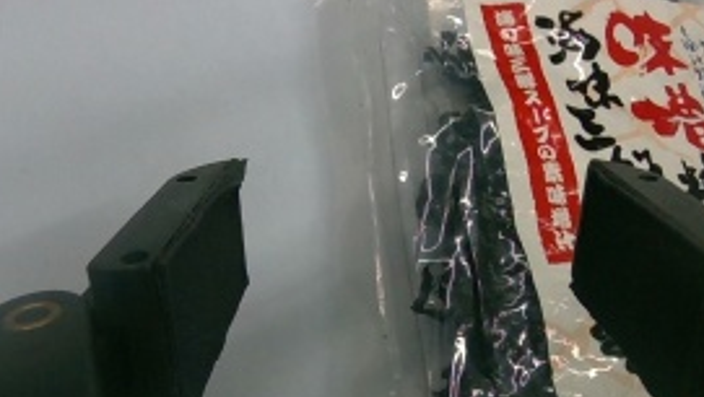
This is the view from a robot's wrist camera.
1. For the log: distance between the white table sheet at 35,71 and point 263,297 (millimetres)? Digits only.
80
2. Which has the larger depth value, point 684,354 or point 97,40?
point 97,40
3. Would you say point 253,364 sits under 170 millimetres away from the camera? (Y/N)
Y
4. Would you say the white table sheet at 35,71 lies more than 200 millimetres from where the camera is? (Y/N)
N
5. Could you work out the distance between point 455,185 and point 349,138 (millimetres)? Digits only.
35
